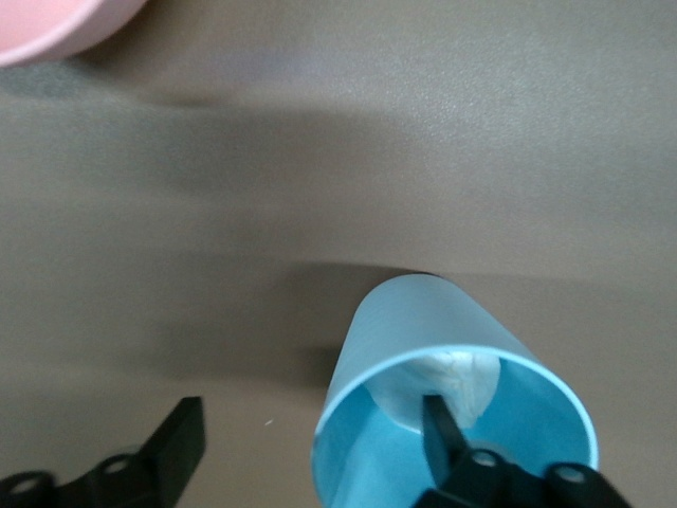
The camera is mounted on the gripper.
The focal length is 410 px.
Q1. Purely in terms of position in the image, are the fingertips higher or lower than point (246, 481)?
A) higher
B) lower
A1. A) higher

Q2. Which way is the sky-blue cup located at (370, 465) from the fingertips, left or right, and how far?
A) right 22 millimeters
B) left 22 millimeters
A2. A) right 22 millimeters

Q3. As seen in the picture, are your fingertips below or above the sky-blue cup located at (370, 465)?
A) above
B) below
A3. A) above

